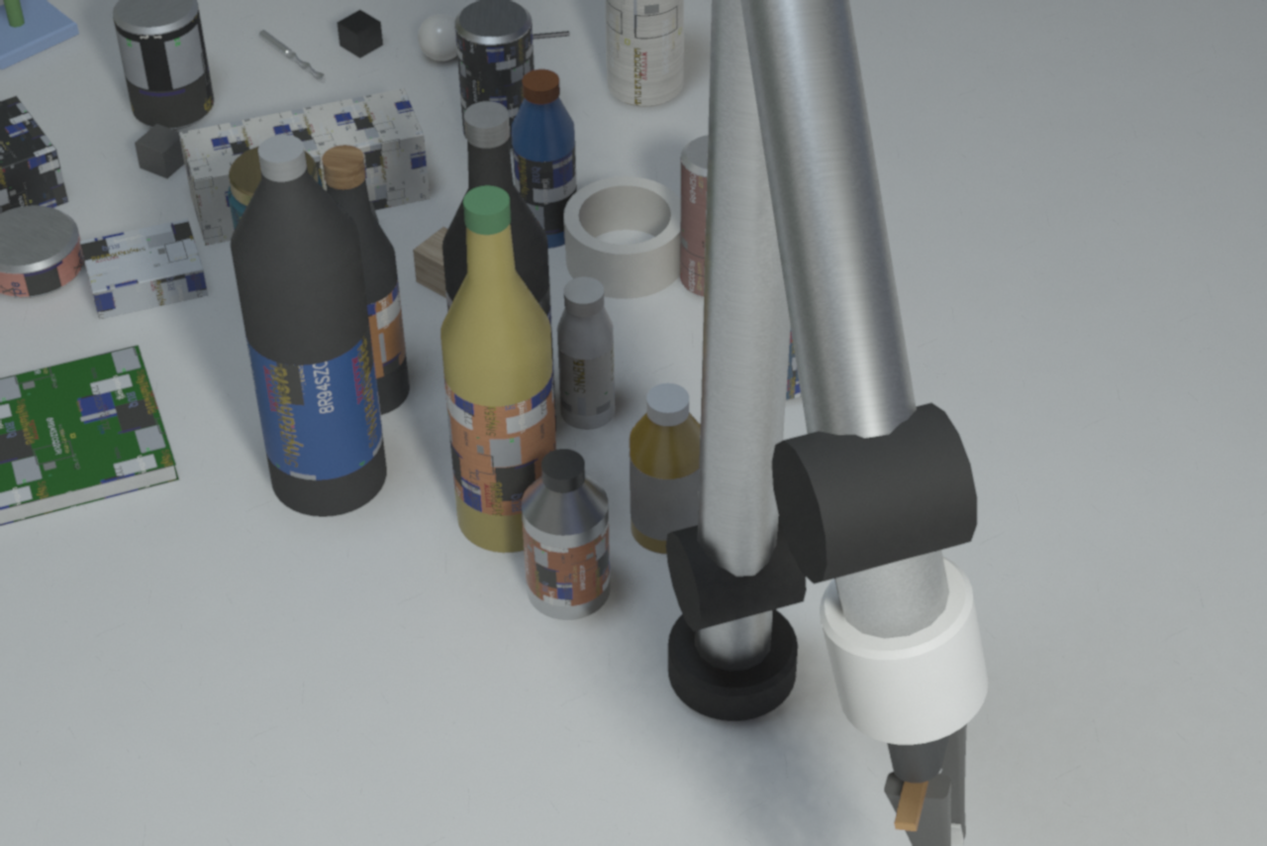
<question>Where along the depth axis is the box at column 144, row 268, counting from the camera?</question>
<answer>The image puts the box at column 144, row 268 at a depth of 1.87 metres.</answer>
<question>What depth does the camera see the surface at column 693, row 492 at?</question>
<answer>The estimated depth of the surface at column 693, row 492 from the camera is 1.64 metres.</answer>
<question>Who's closer to the camera, the bottle at column 309, row 339 or the surface at column 29, row 318?</question>
<answer>Of the surface at column 29, row 318 and the bottle at column 309, row 339, the one nearer the lens is the bottle at column 309, row 339.</answer>
<question>Quick one: the surface at column 31, row 10 nearer the lens than the surface at column 426, row 263? Return a boolean.</question>
<answer>False</answer>
<question>What's the range from the camera to the surface at column 188, row 48?</question>
<answer>The range from the camera to the surface at column 188, row 48 is 1.99 metres.</answer>
